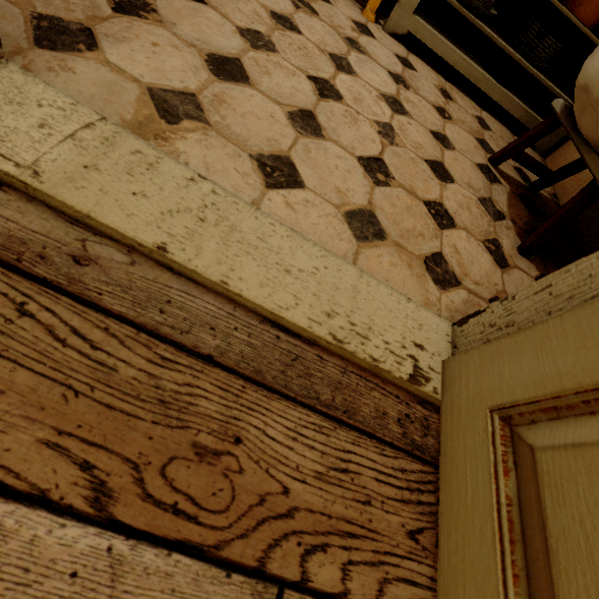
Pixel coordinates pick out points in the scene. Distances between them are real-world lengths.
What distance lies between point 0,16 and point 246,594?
117cm

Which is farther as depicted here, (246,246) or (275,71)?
(275,71)

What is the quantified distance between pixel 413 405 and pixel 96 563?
0.58 m

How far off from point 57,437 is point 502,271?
1.30 metres

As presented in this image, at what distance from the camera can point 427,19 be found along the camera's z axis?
1.83 meters

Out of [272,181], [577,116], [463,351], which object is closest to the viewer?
[463,351]

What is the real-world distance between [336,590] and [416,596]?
0.15 meters

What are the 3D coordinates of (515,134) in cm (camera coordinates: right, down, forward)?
(138, -105, 204)

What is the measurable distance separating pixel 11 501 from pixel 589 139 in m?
1.75

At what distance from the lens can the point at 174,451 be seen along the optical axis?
18.7 inches

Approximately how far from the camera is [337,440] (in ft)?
1.93

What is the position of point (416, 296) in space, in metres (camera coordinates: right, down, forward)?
(0.32, -0.01, 0.87)

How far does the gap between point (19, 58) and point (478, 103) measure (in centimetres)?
227

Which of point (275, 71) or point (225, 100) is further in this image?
point (275, 71)

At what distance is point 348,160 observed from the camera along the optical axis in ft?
3.40

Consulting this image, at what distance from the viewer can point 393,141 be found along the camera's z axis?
4.05 ft

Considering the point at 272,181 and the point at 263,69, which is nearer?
the point at 272,181

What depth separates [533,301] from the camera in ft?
2.13

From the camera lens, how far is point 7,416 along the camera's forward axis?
416 millimetres

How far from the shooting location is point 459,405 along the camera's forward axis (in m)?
0.65

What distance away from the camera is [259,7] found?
4.13ft

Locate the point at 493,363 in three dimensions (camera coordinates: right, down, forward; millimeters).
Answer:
(376, 123, 624)

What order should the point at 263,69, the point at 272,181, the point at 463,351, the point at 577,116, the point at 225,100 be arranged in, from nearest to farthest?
the point at 463,351 < the point at 272,181 < the point at 225,100 < the point at 263,69 < the point at 577,116
